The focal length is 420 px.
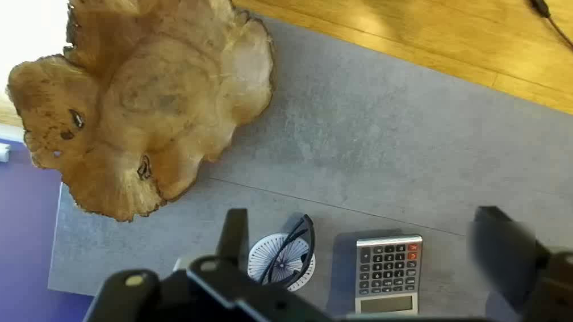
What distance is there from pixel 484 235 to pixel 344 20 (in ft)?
1.473

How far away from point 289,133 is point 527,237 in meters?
0.447

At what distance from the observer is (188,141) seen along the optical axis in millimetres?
522

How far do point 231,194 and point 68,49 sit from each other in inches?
10.48

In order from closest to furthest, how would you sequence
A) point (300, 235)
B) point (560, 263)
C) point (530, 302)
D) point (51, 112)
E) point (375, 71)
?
point (530, 302)
point (560, 263)
point (51, 112)
point (375, 71)
point (300, 235)

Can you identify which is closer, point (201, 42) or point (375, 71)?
point (201, 42)

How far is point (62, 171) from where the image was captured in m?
0.481

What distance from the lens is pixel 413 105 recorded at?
57.9cm

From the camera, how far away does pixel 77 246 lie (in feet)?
1.890

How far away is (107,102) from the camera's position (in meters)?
0.491

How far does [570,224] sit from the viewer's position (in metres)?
0.668

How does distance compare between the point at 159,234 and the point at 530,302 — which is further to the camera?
the point at 159,234

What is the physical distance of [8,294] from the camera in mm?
554

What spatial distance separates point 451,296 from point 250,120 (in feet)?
1.477

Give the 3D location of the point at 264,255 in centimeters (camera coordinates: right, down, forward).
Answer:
(-3.2, 14.0, 61.2)

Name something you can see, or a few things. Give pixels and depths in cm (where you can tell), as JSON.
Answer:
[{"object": "silver calculator", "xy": [388, 274], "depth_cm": 60.5}, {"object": "white disc", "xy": [260, 254], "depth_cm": 61.1}, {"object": "wooden key bowl", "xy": [158, 80], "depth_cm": 49.4}, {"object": "glasses", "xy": [305, 259]}]

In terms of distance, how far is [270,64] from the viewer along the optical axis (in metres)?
0.502

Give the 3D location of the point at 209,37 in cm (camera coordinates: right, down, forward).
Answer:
(-8.9, -14.4, 49.0)
